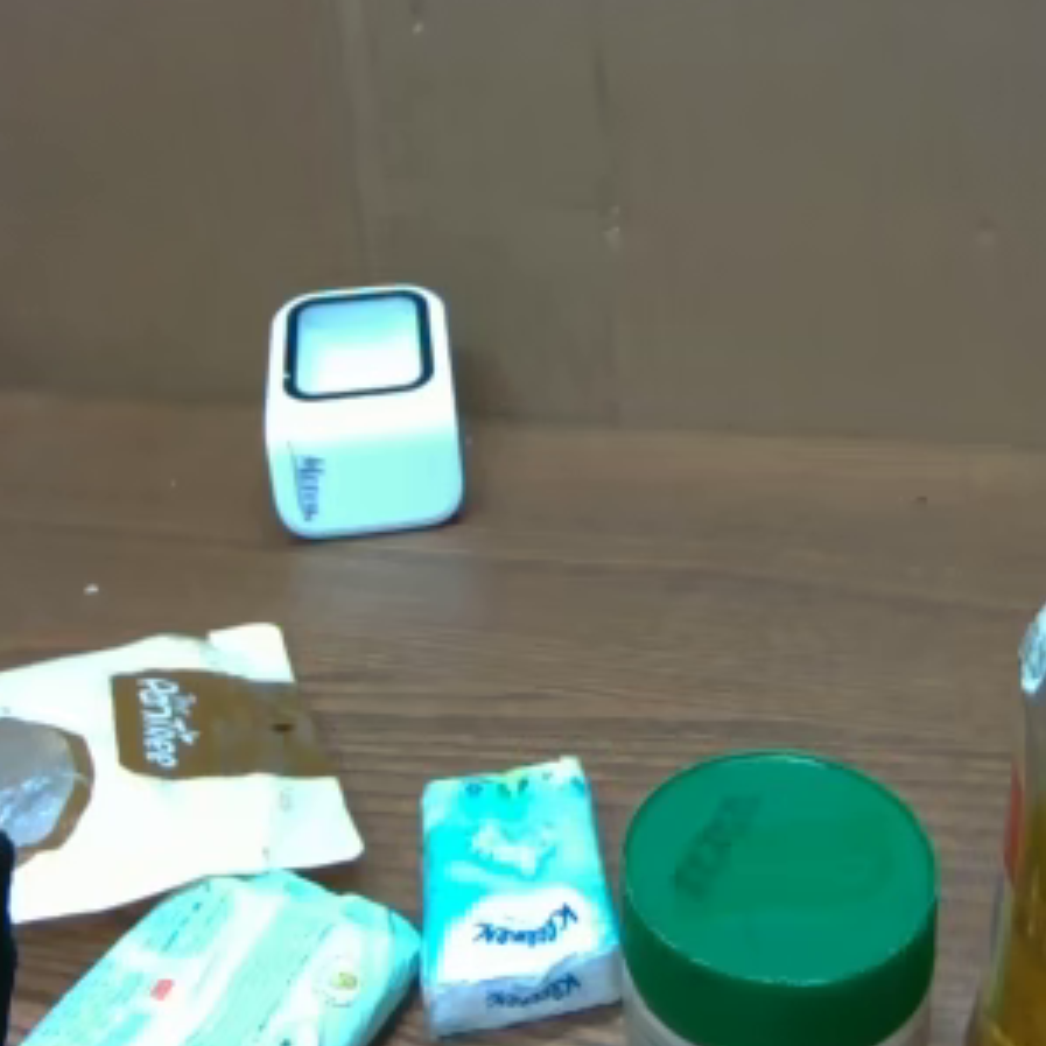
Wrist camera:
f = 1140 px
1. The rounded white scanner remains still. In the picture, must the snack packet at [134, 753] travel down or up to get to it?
Up.
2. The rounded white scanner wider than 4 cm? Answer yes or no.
Yes.
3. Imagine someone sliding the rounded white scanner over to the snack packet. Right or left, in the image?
Left.
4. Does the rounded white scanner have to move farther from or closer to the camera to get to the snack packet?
Closer.
